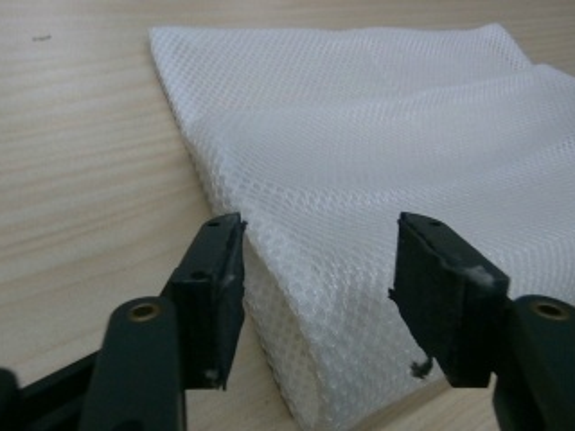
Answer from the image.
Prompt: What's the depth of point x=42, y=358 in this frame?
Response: Around 12.2 cm.

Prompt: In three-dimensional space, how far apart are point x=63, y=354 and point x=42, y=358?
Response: Around 0.6 cm.

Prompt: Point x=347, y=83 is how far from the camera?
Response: Around 25.0 cm.

